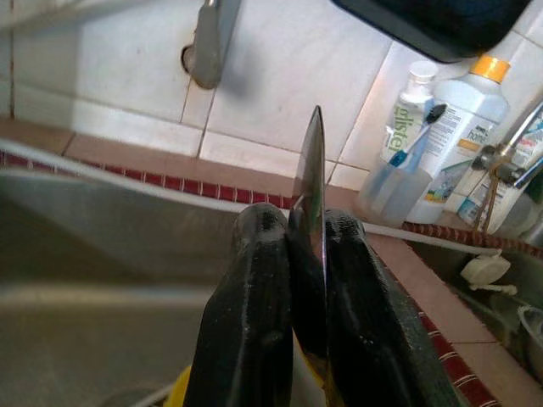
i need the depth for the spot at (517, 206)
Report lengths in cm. 54.2
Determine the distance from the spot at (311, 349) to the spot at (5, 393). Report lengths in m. 0.322
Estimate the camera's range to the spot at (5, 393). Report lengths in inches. 10.6
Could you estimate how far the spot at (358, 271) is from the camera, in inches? 2.6
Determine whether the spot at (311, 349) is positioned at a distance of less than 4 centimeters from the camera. No.
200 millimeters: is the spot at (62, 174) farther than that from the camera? Yes.
